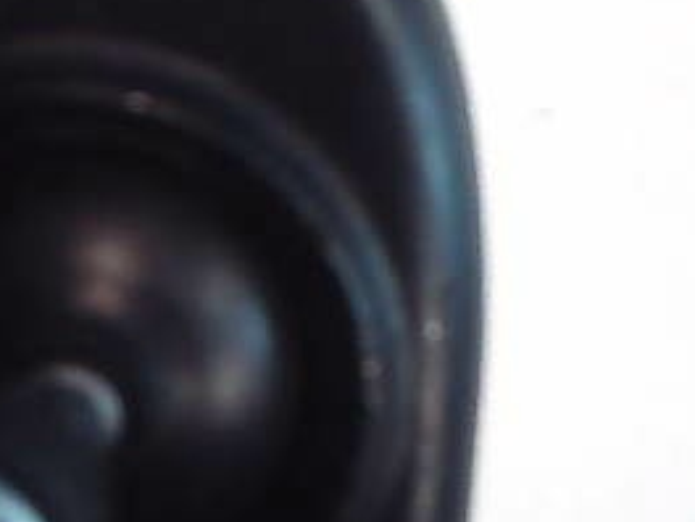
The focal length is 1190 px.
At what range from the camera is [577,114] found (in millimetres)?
94

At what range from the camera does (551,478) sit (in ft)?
0.331

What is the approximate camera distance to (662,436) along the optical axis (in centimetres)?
10.0

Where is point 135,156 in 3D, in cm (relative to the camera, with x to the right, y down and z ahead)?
(-1.0, -0.5, 5.8)

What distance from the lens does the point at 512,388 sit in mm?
100

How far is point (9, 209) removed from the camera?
5.9 centimetres

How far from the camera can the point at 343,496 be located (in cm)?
5.9

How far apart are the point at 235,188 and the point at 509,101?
0.041 meters

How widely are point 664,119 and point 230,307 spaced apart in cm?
4.8

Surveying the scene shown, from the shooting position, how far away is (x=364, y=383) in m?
0.058

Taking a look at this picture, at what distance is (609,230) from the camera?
3.78 inches

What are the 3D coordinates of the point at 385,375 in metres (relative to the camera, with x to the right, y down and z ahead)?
(0.002, 0.006, 0.058)

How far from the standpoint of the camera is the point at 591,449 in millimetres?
100

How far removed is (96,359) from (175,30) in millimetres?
16

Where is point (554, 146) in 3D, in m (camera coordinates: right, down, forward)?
(0.016, -0.009, 0.095)

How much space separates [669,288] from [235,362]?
49 mm
